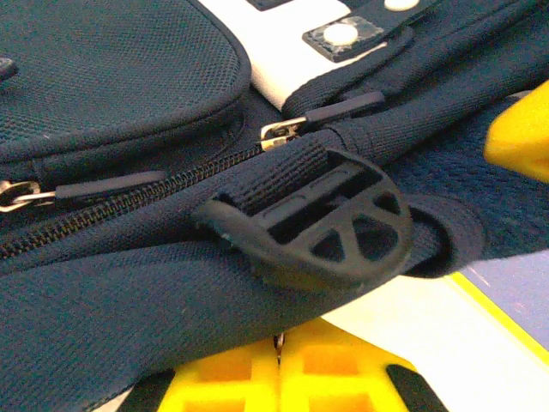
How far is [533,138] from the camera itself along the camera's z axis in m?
0.067

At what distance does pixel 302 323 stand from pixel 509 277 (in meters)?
0.247

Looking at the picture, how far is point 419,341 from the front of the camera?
226mm

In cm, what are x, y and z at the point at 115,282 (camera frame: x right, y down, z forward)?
(-3.1, 1.5, 6.4)

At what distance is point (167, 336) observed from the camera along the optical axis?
0.060m

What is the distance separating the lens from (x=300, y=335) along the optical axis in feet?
0.250

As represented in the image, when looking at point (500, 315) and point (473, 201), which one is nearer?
point (473, 201)

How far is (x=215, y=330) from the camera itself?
0.062m

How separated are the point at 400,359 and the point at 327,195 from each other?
36 mm

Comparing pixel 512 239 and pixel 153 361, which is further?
pixel 512 239

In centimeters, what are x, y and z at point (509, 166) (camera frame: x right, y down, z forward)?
(5.1, -0.9, 7.2)

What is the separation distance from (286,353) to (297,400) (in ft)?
0.049

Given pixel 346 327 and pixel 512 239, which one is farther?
pixel 346 327

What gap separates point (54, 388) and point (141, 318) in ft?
0.059

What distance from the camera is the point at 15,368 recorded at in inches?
2.25

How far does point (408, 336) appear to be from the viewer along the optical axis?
0.225m

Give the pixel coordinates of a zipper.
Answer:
(128,202)

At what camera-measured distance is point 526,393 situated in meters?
0.225

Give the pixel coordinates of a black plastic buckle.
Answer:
(317, 218)
